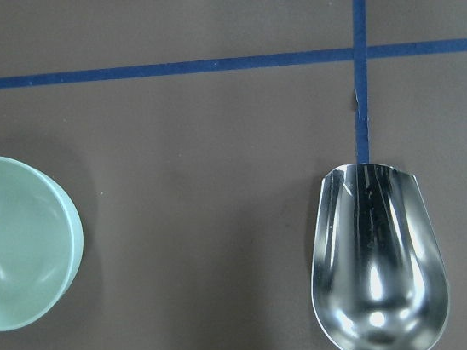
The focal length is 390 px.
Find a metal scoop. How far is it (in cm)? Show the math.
Position in the image: (377, 265)
Endpoints: (312, 286), (447, 286)
Span in the image = 447 - 312 = 135 px
True span ≈ 9.8 cm
Depth = focal length · true span / span in the image = 390 · 9.8 / 135 = 28.3 cm
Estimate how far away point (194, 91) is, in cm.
33.7
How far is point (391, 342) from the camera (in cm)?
29.1
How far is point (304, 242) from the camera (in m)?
0.329
